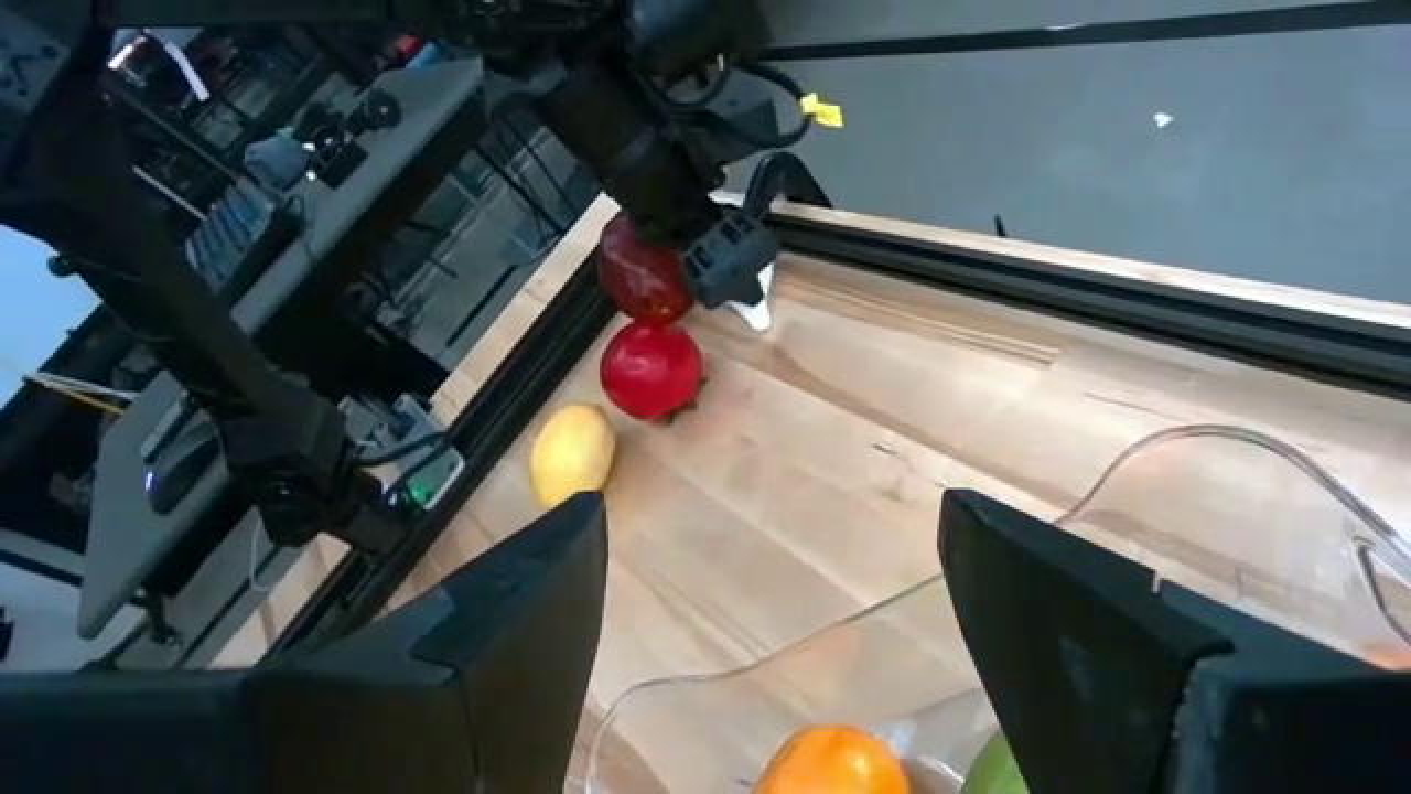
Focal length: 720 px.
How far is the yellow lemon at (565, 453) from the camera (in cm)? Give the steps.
Physical size ≈ 6.2 cm
Edge pixels: (530, 467), (615, 435)
Size in pixels = √((615 − 530)² + (467 − 435)²) = 91 px
Depth = focal length × physical size / size in pixels = 720 × 6.2 / 91 = 49.1 cm
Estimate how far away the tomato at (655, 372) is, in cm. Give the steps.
Physical size ≈ 7.2 cm
Edge pixels: (600, 363), (702, 380)
Size in pixels = √((702 − 600)² + (380 − 363)²) = 103 px
Depth = focal length × physical size / size in pixels = 720 × 7.2 / 103 = 50.3 cm
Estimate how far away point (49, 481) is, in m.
2.595
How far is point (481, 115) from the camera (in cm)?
84.2
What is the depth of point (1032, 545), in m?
0.084
